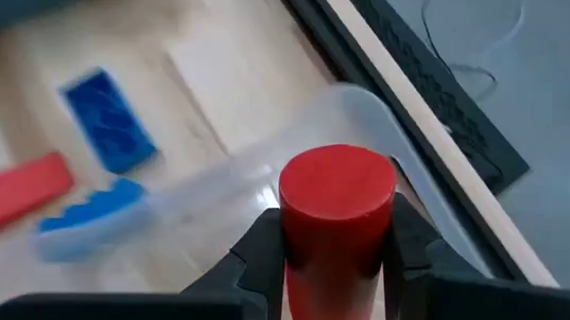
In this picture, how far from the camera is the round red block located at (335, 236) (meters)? about 0.079 m
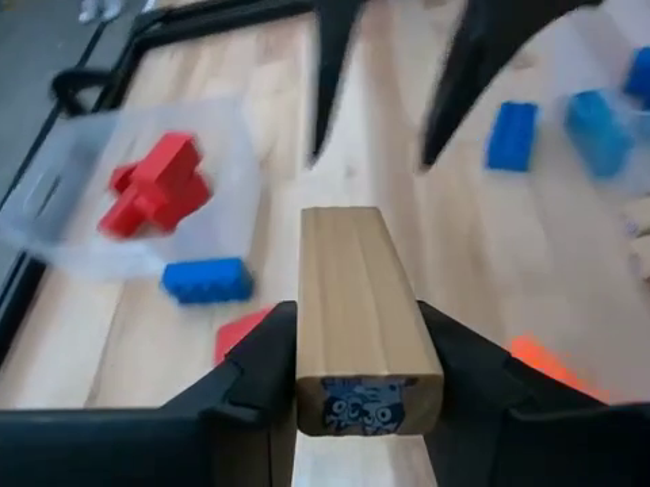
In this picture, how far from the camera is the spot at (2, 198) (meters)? about 2.057 m
